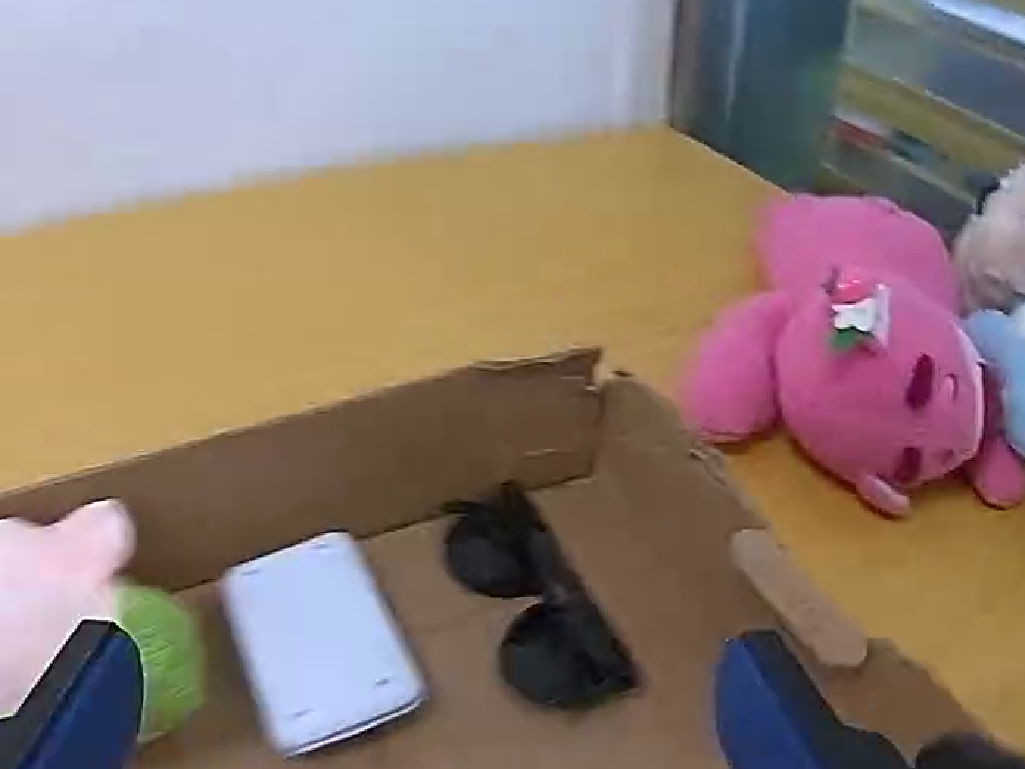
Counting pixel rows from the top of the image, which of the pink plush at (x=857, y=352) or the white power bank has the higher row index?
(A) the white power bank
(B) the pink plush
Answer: (A) the white power bank
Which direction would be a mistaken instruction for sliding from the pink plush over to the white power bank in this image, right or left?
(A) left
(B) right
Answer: (B) right
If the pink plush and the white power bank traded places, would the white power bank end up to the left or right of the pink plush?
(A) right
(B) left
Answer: (A) right
